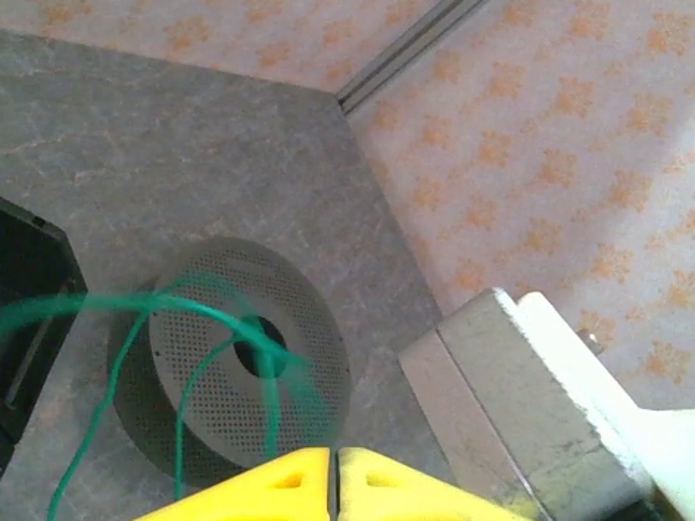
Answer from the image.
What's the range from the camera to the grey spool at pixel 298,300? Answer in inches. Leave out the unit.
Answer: 20.7
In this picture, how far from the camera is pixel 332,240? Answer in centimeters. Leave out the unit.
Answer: 72.3
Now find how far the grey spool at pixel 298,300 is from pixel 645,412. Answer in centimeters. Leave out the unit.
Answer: 44.8
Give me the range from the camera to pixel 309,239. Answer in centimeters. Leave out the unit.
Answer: 69.0
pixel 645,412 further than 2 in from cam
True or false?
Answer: True
